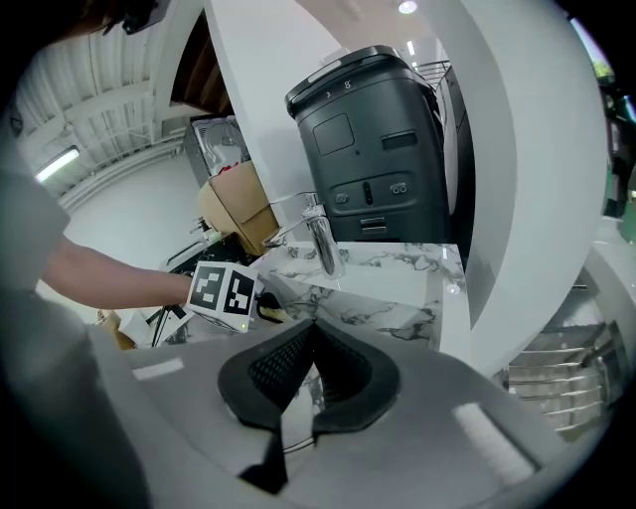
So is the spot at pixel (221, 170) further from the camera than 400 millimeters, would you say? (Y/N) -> Y
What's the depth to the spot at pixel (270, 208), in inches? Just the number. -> 31.3
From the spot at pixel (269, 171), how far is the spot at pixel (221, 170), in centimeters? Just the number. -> 53.9
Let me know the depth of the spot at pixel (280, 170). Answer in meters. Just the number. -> 0.713
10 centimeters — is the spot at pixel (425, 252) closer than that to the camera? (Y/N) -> N
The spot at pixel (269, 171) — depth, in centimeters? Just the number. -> 66.8
